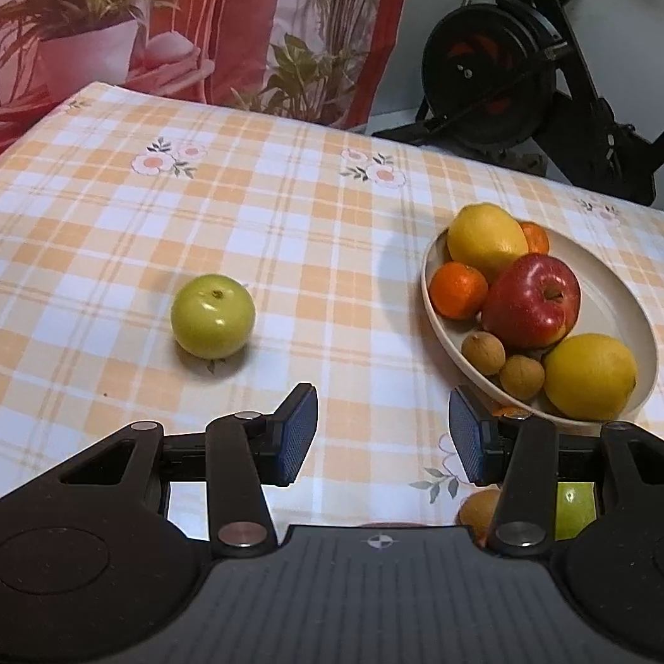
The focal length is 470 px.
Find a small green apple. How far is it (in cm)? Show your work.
Position in the image: (213, 315)
Edges: (195, 357), (229, 277)
Apparent span = sqrt((229 - 195)^2 + (357 - 277)^2) = 87 px
Physical span ≈ 4.7 cm
Depth = focal length * physical span / apparent span = 470 * 4.7 / 87 = 25.4 cm
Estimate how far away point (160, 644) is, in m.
0.035
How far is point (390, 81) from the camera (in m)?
1.525
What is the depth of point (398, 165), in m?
0.461
